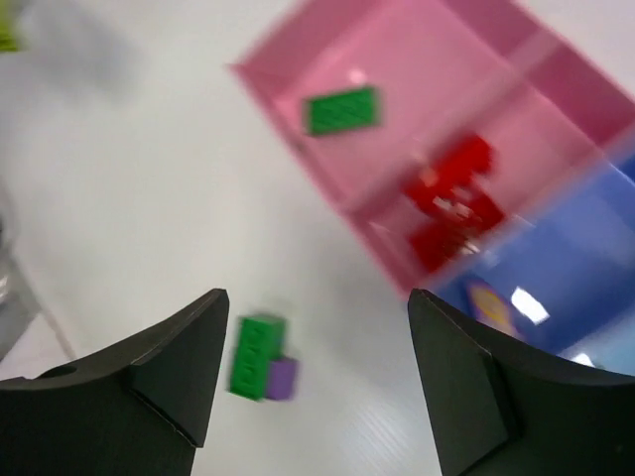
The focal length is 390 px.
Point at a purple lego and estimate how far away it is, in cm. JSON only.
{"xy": [283, 371], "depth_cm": 32.3}
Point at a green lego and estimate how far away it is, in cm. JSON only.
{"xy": [347, 109], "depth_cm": 32.5}
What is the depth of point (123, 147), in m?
0.434
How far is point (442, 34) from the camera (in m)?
0.313
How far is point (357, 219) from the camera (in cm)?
27.4
